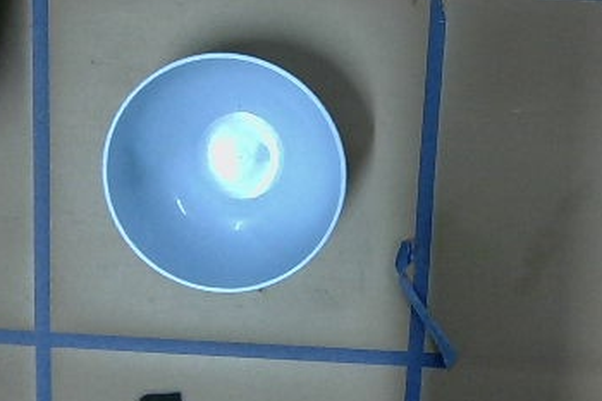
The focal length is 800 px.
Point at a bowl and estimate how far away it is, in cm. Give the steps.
Position in the image: (222, 154)
Endpoints: (104, 172), (346, 172)
Span in pixels = 346 − 104 = 242 px
Actual span ≈ 13.6 cm
Depth = focal length × actual span ÷ span in pixels = 800 × 13.6 ÷ 242 = 45.0 cm
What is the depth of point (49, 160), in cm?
49.6
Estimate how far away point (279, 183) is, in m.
0.488
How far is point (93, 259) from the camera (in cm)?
50.5
